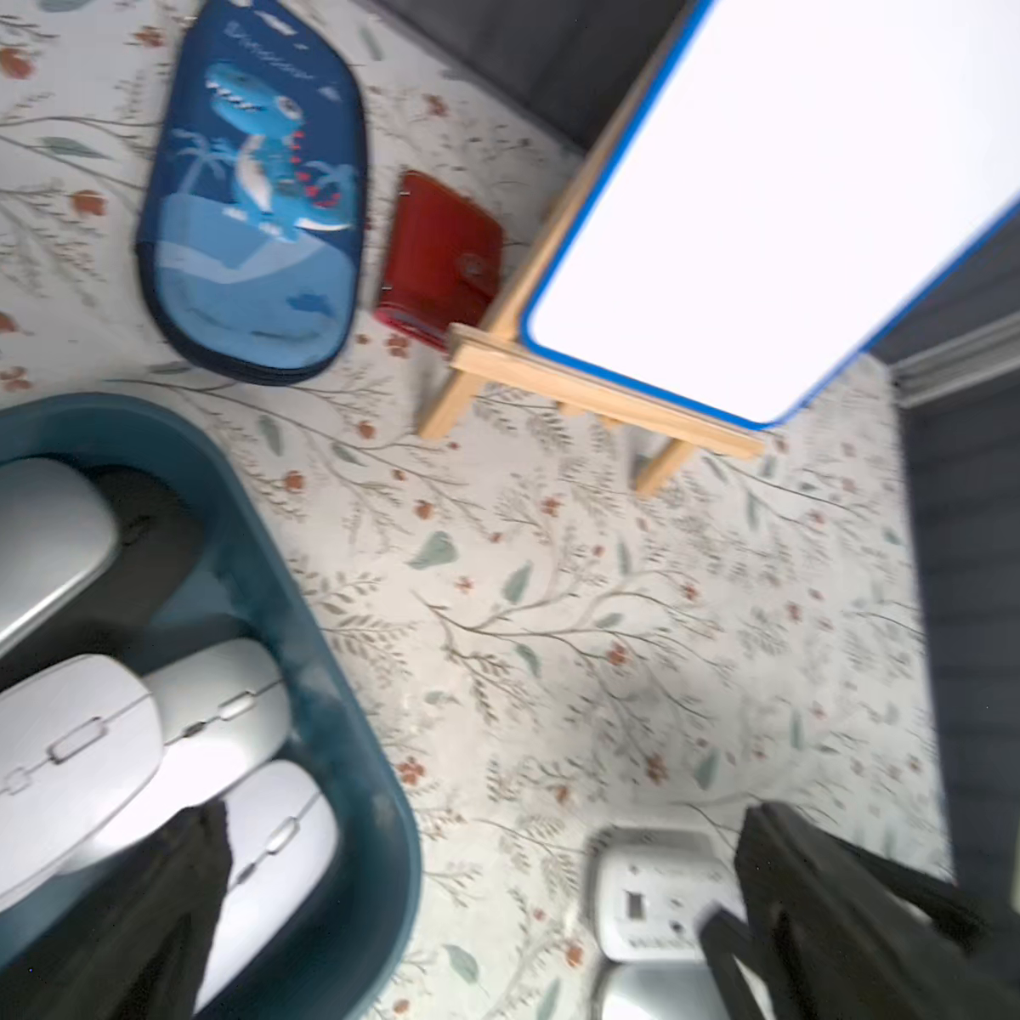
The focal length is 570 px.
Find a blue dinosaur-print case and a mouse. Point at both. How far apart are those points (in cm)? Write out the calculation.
Blue dinosaur-print case: pixel (257, 189), depth ~ 29.7 cm
Mouse: pixel (25, 777), depth ~ 19.1 cm
Difference across the image ~ 24.2 cm
Depth difference = 29.7 - 19.1 = 10.6 cm
Total distance = sqrt(difference across the image**2 + depth difference**2) = sqrt(24.2**2 + 10.6**2) = 26.4 cm
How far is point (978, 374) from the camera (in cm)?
67.5
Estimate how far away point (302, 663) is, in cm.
25.4
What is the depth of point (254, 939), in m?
0.23
